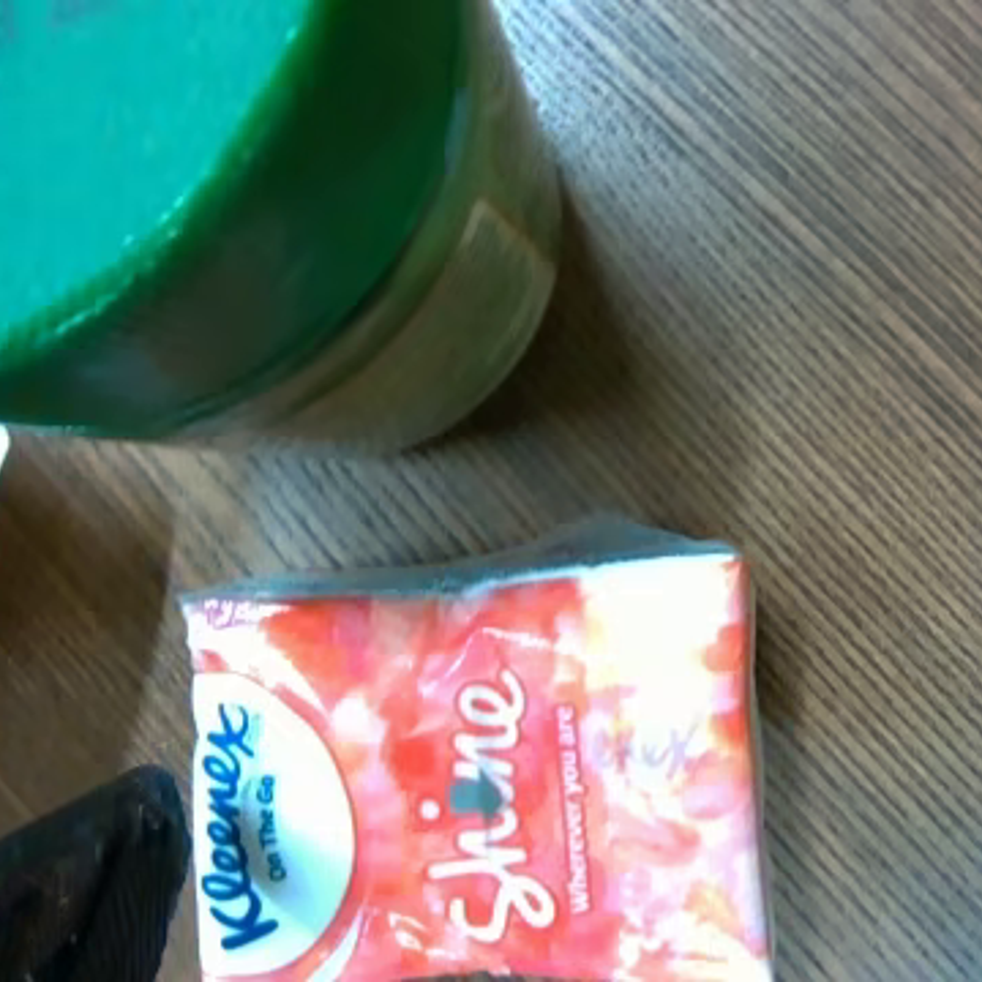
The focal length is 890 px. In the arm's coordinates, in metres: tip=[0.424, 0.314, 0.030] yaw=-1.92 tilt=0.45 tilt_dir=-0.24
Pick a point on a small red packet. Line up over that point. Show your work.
Small red packet: pixel (475, 748)
Going straight down, the gripper lands at: (610, 804)
Gap right in the picture ~ -0.015 m
Gap up in the picture ~ 0.006 m
Picture right, in the arm's axes = (cos(yaw), sin(yaw)) = (cos(-1.92), sin(-1.92)) = (-0.342, -0.940)
Picture up, in the arm's axes = (-sin(yaw), cos(yaw)) = (0.940, -0.342)
Move = gap right * picture right + gap up * picture up = -0.015 * (-0.342, -0.940) + 0.006 * (0.940, -0.342) = (0.011, 0.012) m
Goal = tip + move = (0.424, 0.314) + (0.011, 0.012) = (0.435, 0.326) m
Length of the move = sqrt(0.011**2 + 0.012**2) = 0.016 m
Already lined up (within 0.02 m)? 0.016 < 0.02, so yes
